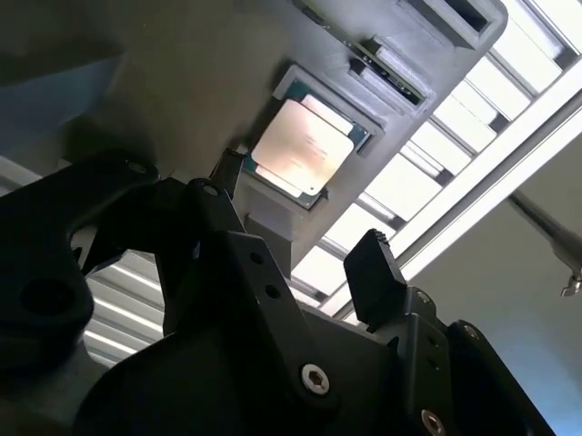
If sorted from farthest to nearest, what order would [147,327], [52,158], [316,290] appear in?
1. [147,327]
2. [316,290]
3. [52,158]

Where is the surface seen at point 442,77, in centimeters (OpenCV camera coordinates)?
(7.4, -6.9, 17.5)

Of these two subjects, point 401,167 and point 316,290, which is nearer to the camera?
point 401,167

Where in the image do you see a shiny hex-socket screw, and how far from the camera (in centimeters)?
(316, 378), 6.3 centimeters

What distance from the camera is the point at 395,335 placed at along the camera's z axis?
96 mm

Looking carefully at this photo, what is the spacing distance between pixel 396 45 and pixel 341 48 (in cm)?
2.6

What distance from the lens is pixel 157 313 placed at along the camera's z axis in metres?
0.27

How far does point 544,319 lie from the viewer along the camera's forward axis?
145.3 centimetres

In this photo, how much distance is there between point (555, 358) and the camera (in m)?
1.59

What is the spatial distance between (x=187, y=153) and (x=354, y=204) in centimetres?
10.3

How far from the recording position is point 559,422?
187.8cm

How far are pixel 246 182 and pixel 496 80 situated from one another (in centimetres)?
14.0

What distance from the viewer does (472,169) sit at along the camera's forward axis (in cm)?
21.0

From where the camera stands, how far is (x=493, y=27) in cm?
14.3

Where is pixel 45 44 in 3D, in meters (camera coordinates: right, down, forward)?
(-0.117, -0.083, 0.170)

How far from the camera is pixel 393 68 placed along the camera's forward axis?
15.1 centimetres

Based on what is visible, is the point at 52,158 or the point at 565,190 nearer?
the point at 52,158

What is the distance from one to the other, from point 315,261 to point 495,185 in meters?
0.12
